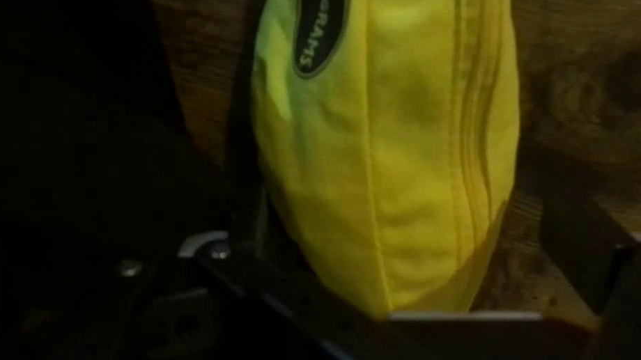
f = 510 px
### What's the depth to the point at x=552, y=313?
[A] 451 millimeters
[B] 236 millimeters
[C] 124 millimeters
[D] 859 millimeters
B

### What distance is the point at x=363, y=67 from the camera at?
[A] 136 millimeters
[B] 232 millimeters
A

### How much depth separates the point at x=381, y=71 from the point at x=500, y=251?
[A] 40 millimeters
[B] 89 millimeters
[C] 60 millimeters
B

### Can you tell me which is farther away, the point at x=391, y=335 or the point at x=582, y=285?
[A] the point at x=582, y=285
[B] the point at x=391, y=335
A

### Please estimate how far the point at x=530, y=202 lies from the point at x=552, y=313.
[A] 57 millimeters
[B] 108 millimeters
A

